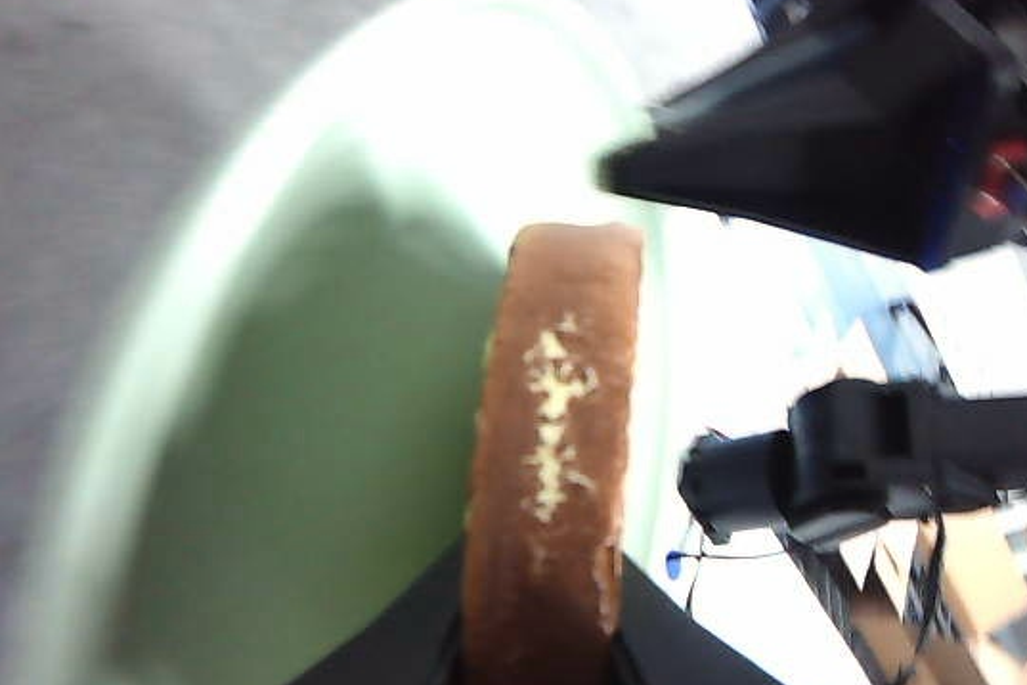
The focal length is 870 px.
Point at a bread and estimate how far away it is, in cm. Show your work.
Pixel: (542, 567)
Endpoints: (470, 520), (621, 527)
Apparent size = √((621 − 470)² + (527 − 520)²) = 151 px
True size ≈ 1.6 cm
Depth = focal length × true size / apparent size = 870 × 1.6 / 151 = 9.2 cm
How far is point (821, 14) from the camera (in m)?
0.219
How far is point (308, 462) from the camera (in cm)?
19.8
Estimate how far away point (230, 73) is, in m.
0.355
